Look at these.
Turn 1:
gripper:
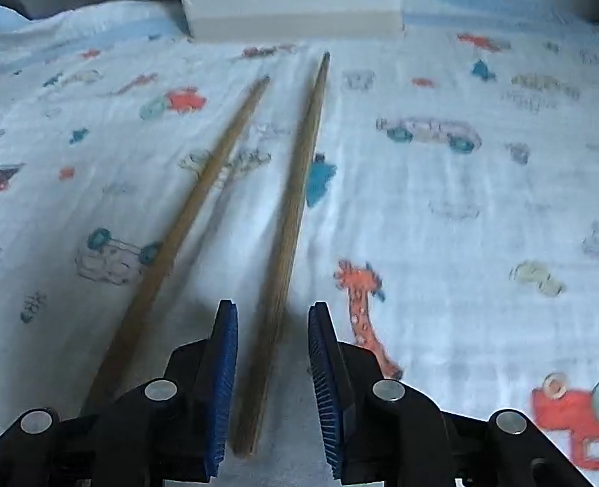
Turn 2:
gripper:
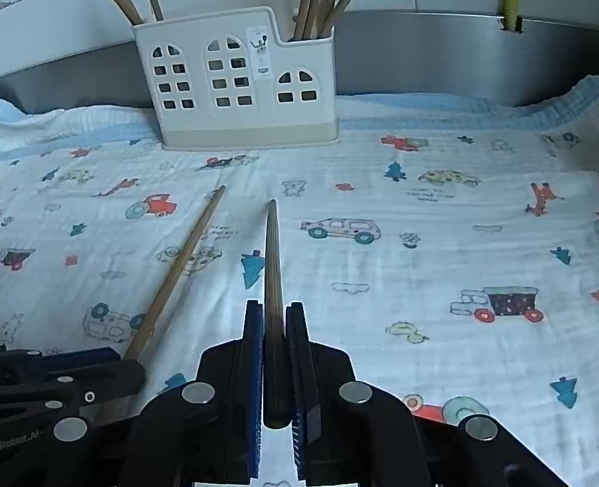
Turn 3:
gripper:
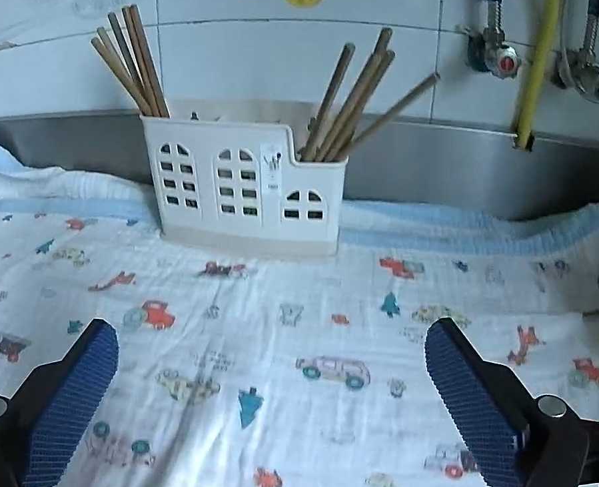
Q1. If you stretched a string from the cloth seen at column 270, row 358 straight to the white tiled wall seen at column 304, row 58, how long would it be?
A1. 328 mm

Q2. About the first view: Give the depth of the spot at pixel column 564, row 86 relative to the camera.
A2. 228 mm

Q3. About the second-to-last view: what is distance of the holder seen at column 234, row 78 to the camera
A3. 361 mm

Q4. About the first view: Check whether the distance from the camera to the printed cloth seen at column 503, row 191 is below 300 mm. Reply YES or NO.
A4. YES

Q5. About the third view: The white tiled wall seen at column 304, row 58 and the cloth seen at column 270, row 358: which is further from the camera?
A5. The white tiled wall

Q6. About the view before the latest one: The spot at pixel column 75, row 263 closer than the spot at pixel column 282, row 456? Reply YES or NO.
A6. NO

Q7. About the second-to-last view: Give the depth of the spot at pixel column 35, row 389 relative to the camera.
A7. 133 mm

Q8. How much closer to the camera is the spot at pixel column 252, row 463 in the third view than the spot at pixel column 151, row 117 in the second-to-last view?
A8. 245 mm

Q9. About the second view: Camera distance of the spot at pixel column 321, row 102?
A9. 375 mm

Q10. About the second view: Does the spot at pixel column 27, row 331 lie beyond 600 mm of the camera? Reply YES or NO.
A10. NO

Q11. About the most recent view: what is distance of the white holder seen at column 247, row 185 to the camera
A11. 373 mm

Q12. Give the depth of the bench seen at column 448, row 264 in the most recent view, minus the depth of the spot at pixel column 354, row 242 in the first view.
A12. 252 mm

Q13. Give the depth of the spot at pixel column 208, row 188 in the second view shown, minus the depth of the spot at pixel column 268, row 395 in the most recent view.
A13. 70 mm

